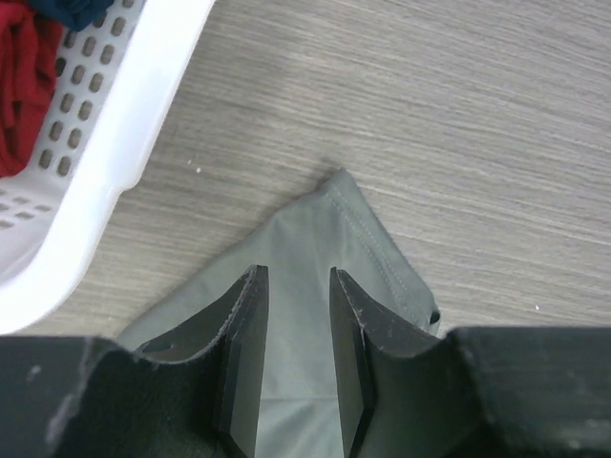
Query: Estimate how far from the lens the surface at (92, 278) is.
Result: 20.9 centimetres.
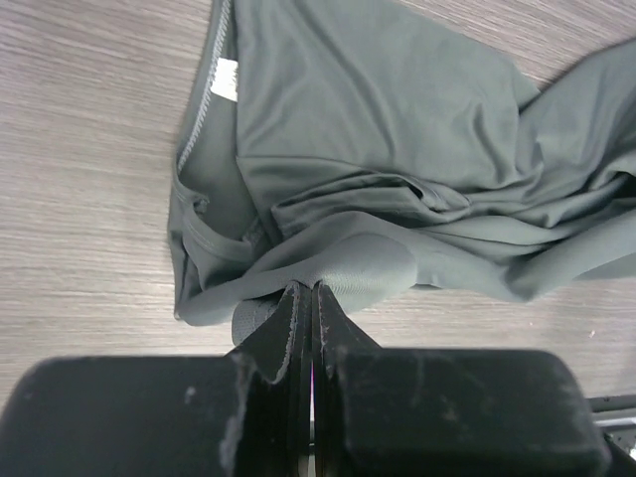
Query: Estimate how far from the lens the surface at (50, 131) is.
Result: 21.7 centimetres.
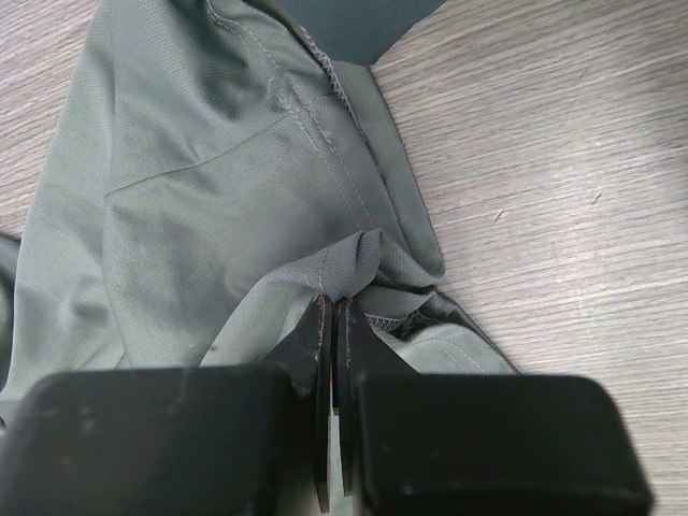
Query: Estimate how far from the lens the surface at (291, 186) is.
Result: 20.1 centimetres.
